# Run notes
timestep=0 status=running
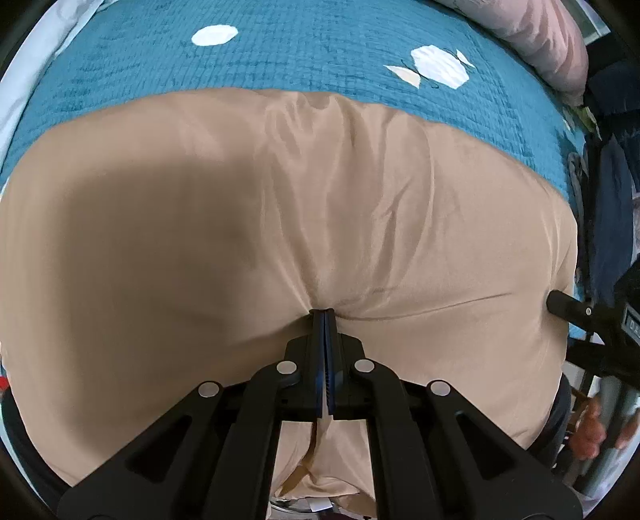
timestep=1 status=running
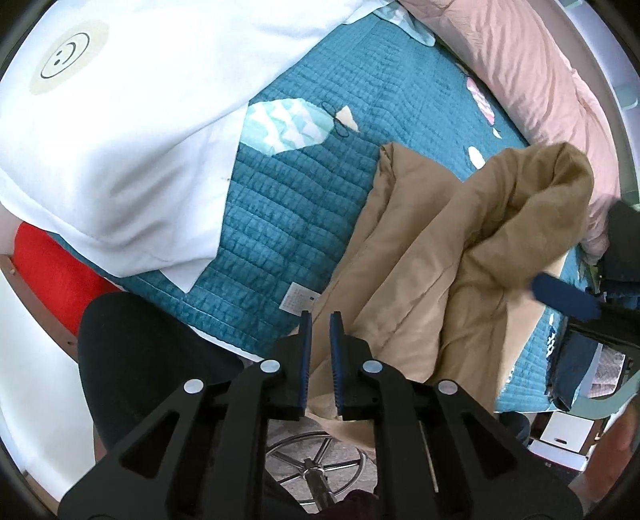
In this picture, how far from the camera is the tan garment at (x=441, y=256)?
0.139 m.
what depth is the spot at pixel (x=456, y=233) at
0.142 m.
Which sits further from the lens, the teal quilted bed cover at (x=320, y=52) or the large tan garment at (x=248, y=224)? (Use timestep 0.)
The teal quilted bed cover.
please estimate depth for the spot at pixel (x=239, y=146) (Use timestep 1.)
0.192 m.
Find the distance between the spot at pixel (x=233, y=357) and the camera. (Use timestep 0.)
0.120 m.
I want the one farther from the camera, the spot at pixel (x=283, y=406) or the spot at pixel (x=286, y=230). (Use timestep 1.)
The spot at pixel (x=286, y=230).
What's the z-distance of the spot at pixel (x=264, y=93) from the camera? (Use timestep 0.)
0.123 m.
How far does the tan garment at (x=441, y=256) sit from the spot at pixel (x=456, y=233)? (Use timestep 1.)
0.022 m.
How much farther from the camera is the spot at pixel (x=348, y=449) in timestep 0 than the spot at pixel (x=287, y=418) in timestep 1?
0.058 m.
